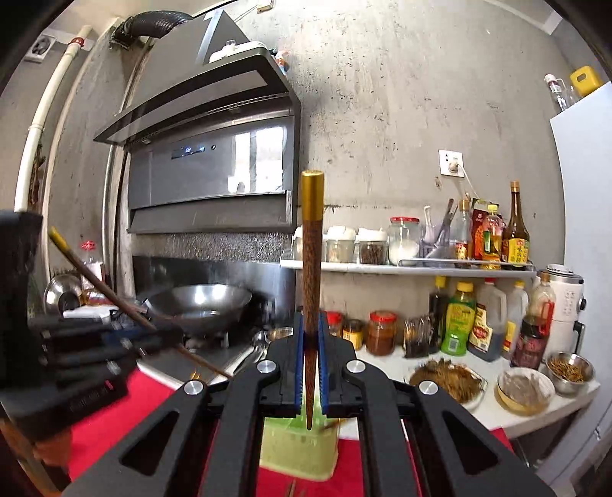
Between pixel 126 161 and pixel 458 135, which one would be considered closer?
pixel 458 135

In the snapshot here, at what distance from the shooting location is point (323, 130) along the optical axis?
72.2cm

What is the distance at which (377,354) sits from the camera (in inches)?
26.72

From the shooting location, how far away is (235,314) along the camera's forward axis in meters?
0.638

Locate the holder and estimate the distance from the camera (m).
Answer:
(298,451), 0.251 m

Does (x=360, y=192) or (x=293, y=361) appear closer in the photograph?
(x=293, y=361)

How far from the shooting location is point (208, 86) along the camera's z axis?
517 mm

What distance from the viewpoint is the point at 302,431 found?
9.70 inches

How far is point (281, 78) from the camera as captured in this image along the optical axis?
51.8 centimetres

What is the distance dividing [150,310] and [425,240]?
0.802 m

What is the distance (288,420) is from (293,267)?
440 mm

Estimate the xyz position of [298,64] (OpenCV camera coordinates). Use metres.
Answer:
(-0.042, -0.795, 0.701)

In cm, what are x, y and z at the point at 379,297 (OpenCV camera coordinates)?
(23.2, 11.7, 74.5)

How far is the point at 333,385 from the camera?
6.9 cm

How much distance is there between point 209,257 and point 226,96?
612mm

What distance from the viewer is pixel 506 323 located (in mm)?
532

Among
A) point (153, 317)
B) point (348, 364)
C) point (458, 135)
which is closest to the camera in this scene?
point (348, 364)

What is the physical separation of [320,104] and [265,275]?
25.86 inches
